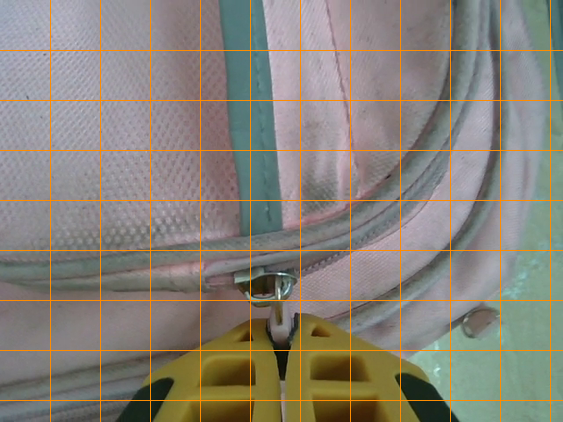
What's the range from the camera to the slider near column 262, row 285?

around 9.2 cm

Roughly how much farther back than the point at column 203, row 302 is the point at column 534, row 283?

around 10.5 cm

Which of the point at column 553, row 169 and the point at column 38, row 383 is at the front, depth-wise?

the point at column 38, row 383

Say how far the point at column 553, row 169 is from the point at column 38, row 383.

around 30.6 cm

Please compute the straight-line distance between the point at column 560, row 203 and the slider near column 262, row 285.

around 23.8 cm

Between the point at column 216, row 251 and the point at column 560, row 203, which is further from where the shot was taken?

the point at column 560, row 203

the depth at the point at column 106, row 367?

around 9.9 cm

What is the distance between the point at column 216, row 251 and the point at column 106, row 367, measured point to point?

around 5.2 cm

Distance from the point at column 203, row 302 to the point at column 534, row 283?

around 20.6 cm

